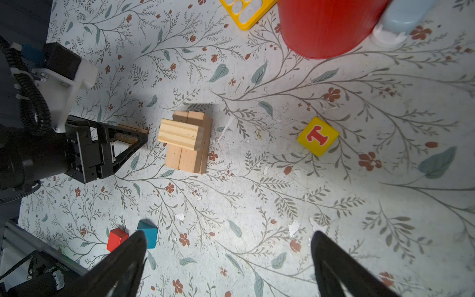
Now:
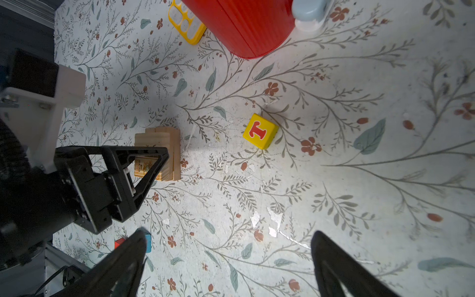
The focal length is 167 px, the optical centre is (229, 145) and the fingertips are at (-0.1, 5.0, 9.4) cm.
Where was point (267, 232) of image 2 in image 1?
[306, 243]
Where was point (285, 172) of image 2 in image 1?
[336, 184]
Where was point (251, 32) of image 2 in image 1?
[328, 31]
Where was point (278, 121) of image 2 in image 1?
[336, 129]
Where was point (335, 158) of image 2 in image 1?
[395, 177]
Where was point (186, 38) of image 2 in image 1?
[237, 21]
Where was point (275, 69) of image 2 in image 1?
[339, 75]
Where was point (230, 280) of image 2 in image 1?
[253, 290]
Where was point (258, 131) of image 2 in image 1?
[318, 137]
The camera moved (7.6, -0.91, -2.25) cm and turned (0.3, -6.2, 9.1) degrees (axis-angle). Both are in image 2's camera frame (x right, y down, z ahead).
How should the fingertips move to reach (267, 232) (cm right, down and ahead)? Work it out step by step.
In image 1: (306, 243)
Lens distortion: small
Corrected for the turn = (306, 243) rotated by (-0.3, 6.2, -9.1) degrees = (345, 235)
Shift in x = 345 - 267 = 78 px
Pixels from centre = 345 - 229 = 116 px
Depth = (focal length * move right - pixels from centre * move ahead) / shift = (167 * 7.6 - 116 * (-2.25)) / 78 = (1269.2 - (-261)) / 78 = 1530.2 / 78 = 19.6 cm
Right of the camera ≈ 4.5 cm
Down from the camera ≈ 9.6 cm
From the fingertips = (right, down, depth) - fingertips = (4.5, 9.6, 19.6) - (-0.1, 5.0, 9.4) = (4.6, 4.6, 10.2) cm
If I closed now, would that point be between the fingertips? no
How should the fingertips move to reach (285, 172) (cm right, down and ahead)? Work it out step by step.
In image 1: (336, 184)
Lens distortion: small
Corrected for the turn = (336, 184) rotated by (-0.3, 6.2, -9.1) degrees = (369, 168)
Shift in x = 369 - 285 = 84 px
Pixels from centre = 369 - 229 = 140 px
Depth = (focal length * move right - pixels from centre * move ahead) / shift = (167 * 7.6 - 140 * (-2.25)) / 84 = (1269.2 - (-315)) / 84 = 1584.2 / 84 = 18.9 cm
Right of the camera ≈ 6.4 cm
Down from the camera ≈ 2.9 cm
From the fingertips = (right, down, depth) - fingertips = (6.4, 2.9, 18.9) - (-0.1, 5.0, 9.4) = (6.5, -2.1, 9.5) cm
If I closed now, would that point be between the fingertips? no
